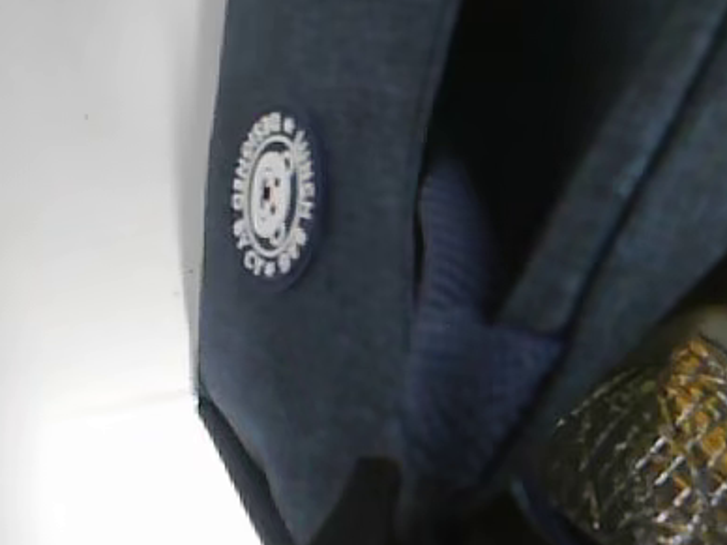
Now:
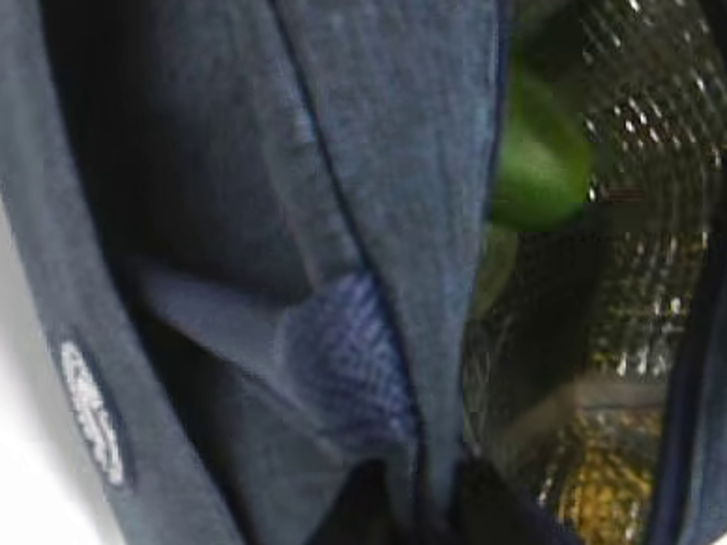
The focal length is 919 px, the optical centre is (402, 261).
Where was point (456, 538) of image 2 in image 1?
on the gripper
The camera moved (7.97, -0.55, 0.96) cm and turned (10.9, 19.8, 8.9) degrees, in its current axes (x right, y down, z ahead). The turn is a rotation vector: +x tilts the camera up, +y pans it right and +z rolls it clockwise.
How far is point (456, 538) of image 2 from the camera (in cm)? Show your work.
Same point in image 1: it moves with the camera, so can't triangulate
Depth ≈ 10.1 cm
